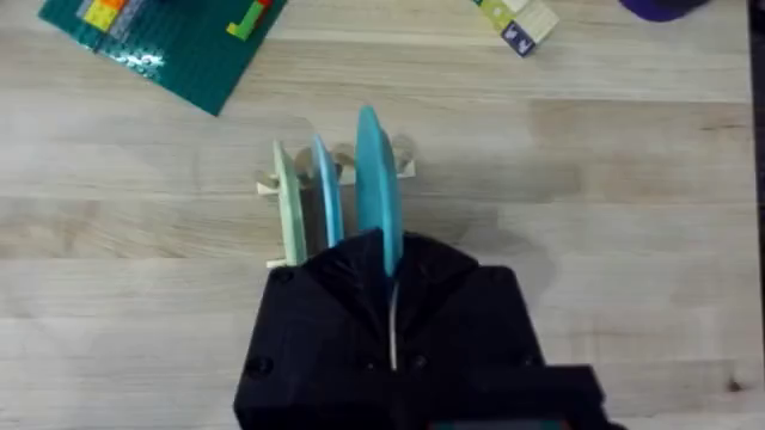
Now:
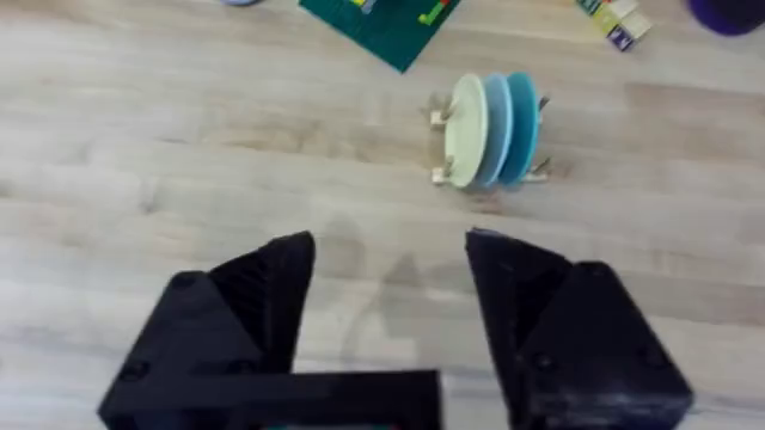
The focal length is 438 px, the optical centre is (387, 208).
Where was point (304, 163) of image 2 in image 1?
[79, 270]
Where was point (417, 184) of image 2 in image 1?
[253, 282]
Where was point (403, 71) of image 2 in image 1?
[215, 112]
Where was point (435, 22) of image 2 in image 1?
[255, 33]
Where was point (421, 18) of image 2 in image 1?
[231, 29]
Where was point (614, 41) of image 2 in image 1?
[512, 42]
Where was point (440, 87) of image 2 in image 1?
[271, 134]
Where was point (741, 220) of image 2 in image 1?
[678, 276]
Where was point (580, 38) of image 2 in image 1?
[465, 41]
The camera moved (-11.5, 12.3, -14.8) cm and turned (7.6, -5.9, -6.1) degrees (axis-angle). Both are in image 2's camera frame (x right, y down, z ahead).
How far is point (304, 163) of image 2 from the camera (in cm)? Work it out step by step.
Match in image 1: (79, 270)
Lens distortion: small
Corrected for the turn = (79, 270) rotated by (-7.6, 5.9, 6.1) degrees = (129, 295)
Disparity in x = 129 - 304 = -175 px
Pixels from centre = 129 - 387 = -258 px
Depth = (focal length · move right - pixels from centre · move ahead) / disparity = (438 · (-11.5) - (-258) · (-14.8)) / (-175) = (-5037 - 3818.4) / (-175) = -8855.4 / (-175) = 50.6 cm
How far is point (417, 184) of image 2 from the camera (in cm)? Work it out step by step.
Match in image 1: (253, 282)
Lens distortion: small
Corrected for the turn = (253, 282) rotated by (-7.6, 5.9, 6.1) degrees = (288, 328)
Disparity in y = 328 - 184 = 144 px
Pixels from centre = 328 - 208 = 120 px
Depth = (focal length · move down - pixels from centre · move ahead) / disparity = (438 · 12.3 - 120 · (-14.8)) / 144 = (5387.4 - (-1776)) / 144 = 7163.4 / 144 = 49.7 cm
